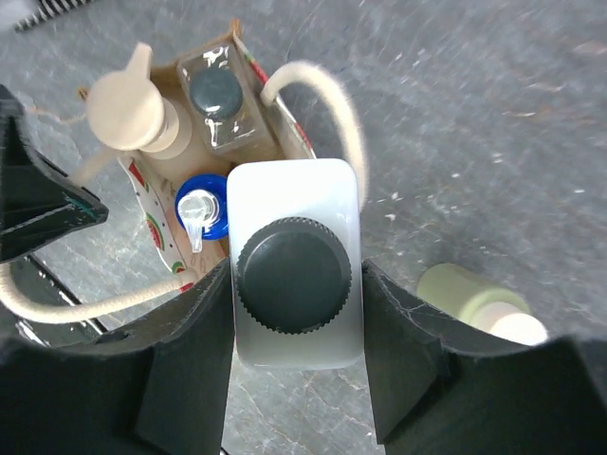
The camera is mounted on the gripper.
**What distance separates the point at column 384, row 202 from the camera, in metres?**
I'd say 0.438 m.

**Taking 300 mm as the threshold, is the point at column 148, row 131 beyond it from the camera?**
No

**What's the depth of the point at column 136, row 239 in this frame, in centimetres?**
The depth is 44.1 cm.

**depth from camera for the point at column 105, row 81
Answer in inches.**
Roughly 8.8 in.

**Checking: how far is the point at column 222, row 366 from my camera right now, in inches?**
4.2 in.

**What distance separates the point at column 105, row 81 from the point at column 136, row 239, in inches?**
~9.9 in

